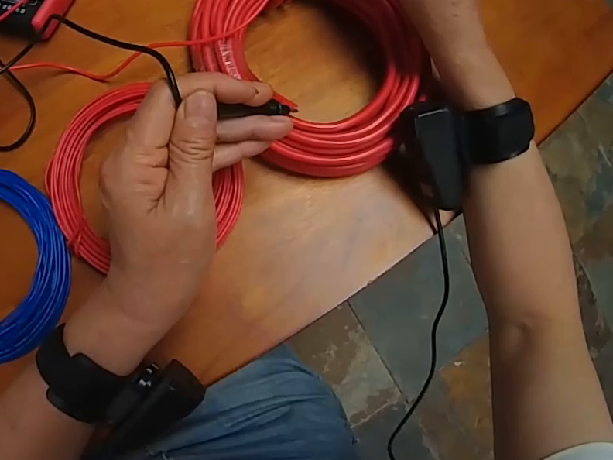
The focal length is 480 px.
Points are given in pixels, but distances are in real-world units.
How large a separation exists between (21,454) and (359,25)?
383 mm

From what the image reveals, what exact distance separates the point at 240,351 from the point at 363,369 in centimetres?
81.1

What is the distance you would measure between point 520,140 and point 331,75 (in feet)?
0.484

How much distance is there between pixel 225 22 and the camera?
30.4 centimetres

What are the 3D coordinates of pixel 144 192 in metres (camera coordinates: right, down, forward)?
(-0.071, -0.016, 0.201)

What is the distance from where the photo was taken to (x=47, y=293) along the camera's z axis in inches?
10.89

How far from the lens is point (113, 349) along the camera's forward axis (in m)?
0.222

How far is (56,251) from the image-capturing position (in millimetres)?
282

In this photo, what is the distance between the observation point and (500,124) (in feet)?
0.914

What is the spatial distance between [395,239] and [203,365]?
0.153 m

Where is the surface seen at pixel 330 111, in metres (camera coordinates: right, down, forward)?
(0.019, -0.084, 0.339)

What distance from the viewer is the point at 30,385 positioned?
218 millimetres

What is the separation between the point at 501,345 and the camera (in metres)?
0.333

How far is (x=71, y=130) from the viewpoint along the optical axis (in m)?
0.289

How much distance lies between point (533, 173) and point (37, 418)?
331 millimetres

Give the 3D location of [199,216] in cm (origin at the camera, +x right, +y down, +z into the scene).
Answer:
(-4.7, -0.6, 20.8)

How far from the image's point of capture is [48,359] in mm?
216
